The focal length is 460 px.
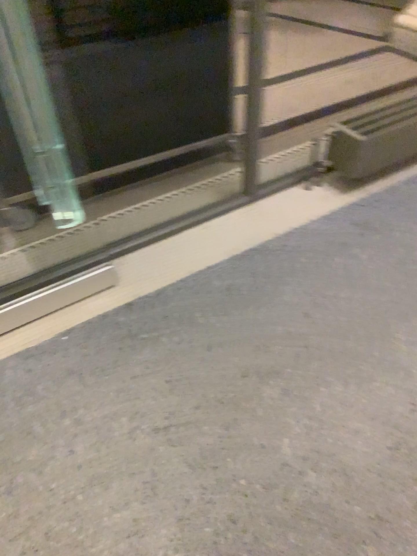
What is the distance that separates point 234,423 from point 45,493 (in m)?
0.58

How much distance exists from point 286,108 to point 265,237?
133 centimetres

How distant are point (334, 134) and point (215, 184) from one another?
75 cm

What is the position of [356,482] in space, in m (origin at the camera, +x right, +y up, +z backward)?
(0.42, -0.59, -1.28)

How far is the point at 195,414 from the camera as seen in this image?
1451 mm

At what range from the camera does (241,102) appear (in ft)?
7.45

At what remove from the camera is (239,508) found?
49.1 inches

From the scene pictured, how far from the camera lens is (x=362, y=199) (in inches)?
87.8

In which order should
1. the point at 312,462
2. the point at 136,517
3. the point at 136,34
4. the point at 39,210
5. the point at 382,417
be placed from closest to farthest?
the point at 136,517 < the point at 312,462 < the point at 382,417 < the point at 136,34 < the point at 39,210

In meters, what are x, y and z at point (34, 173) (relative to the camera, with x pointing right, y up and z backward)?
(-0.78, 0.44, -2.07)

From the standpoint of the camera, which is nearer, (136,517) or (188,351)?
(136,517)

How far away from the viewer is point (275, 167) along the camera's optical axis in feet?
8.13

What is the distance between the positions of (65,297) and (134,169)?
964mm

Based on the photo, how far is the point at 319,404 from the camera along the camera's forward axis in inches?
57.4

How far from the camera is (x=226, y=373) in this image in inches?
61.2

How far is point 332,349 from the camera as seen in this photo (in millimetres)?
1604

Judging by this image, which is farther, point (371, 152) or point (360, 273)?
point (371, 152)

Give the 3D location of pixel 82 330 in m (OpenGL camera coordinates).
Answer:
(-0.46, -0.21, -1.70)

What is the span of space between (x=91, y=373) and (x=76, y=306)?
1.06 ft

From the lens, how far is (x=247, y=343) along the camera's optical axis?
164cm

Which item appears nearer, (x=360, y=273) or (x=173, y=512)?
(x=173, y=512)

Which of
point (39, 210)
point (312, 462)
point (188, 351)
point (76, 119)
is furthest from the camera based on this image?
point (39, 210)

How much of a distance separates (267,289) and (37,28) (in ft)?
4.23
